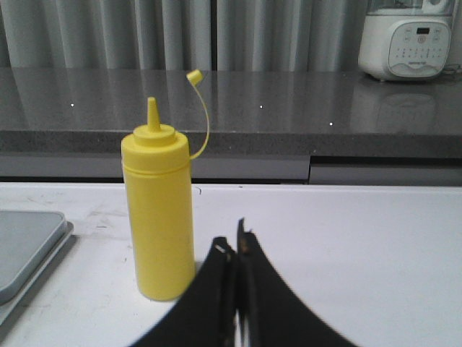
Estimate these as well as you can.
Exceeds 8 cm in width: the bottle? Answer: no
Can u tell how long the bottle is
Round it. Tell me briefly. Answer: 21 cm.
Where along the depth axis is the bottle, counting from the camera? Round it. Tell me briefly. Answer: Looks like 31 cm.
